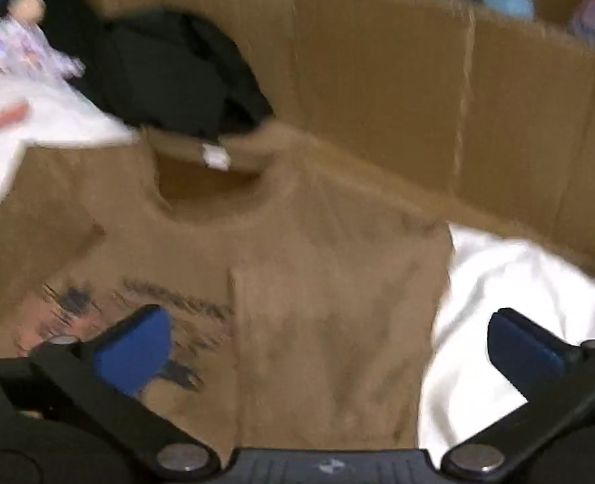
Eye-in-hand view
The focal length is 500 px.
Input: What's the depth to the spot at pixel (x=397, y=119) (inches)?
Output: around 20.8 in
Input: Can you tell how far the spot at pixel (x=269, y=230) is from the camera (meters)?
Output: around 0.513 m
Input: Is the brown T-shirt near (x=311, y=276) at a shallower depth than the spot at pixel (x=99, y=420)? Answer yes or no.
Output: no
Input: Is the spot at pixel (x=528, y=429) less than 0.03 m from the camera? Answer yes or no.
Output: no
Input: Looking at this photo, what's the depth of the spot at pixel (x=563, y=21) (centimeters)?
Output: around 60.5 cm
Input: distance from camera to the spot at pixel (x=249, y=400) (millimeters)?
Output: around 396 mm
